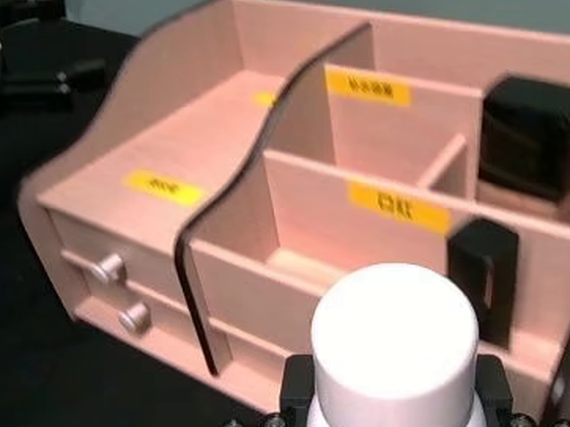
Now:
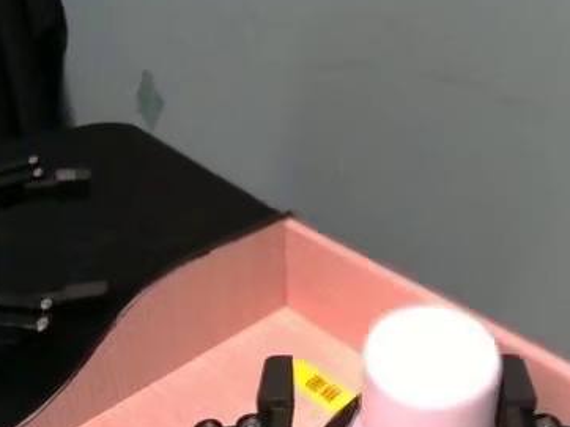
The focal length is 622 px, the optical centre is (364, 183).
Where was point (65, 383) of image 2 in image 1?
[99, 114]
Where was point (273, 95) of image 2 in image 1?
out of view
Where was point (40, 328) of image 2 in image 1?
[63, 91]
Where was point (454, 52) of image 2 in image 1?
out of view
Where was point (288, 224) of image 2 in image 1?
out of view
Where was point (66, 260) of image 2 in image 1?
[42, 115]
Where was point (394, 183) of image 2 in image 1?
out of view
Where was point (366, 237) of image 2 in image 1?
hidden
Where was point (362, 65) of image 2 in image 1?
out of view
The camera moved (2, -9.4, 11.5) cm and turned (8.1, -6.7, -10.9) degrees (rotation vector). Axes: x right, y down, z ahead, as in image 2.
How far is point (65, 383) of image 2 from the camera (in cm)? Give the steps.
In image 1: (99, 114)
Lens distortion: small
With the camera's turn undone = (99, 114) rotated by (-8.1, 6.7, 10.9) degrees = (192, 163)
Parallax in y = 163 - 383 = -220 px
Pixels from centre = 163 - 183 = -20 px
Depth = (focal length · move down - pixels from centre · move ahead) / parallax = (622 · (-9.4) - (-20) · 11.5) / (-220) = (-5846.8 - (-230)) / (-220) = -5616.8 / (-220) = 25.5 cm
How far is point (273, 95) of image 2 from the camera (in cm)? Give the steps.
In image 1: out of view, so can't triangulate
Estimated depth ≈ 57.4 cm
